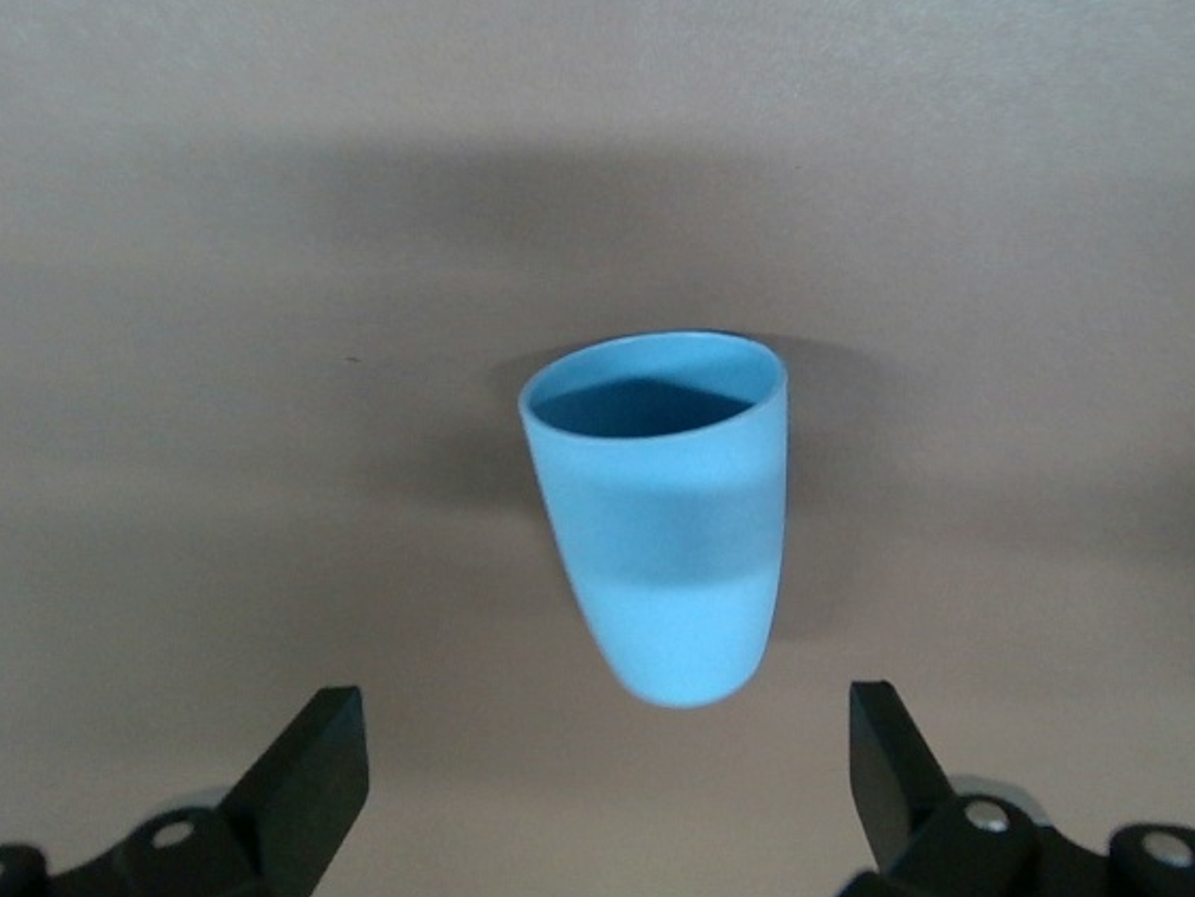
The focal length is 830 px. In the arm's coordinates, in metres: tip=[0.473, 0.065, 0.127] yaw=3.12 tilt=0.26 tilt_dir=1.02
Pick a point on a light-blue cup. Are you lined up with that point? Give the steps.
Light-blue cup: at (646, 567)
Spot straight below the gripper: (657, 522)
Error right in the image ≈ -0.005 m
Error up in the image ≈ -0.016 m
Image right, in the arm's axes = (cos(yaw), sin(yaw)) = (cos(3.12), sin(3.12)) = (-1.000, 0.022)
Image up, in the arm's axes = (-sin(yaw), cos(yaw)) = (-0.022, -1.000)
Move = error right * image right + error up * image up = -0.005 * (-1.000, 0.022) + (-0.016) * (-0.022, -1.000) = (0.005, 0.016) m
Target = tip + move = (0.473, 0.065) + (0.005, 0.016) = (0.478, 0.081) m
Length of the move = sqrt(0.005^2 + 0.016^2) = 0.017 m
Lined up (within 0.02 m)? 0.017 < 0.02, so yes
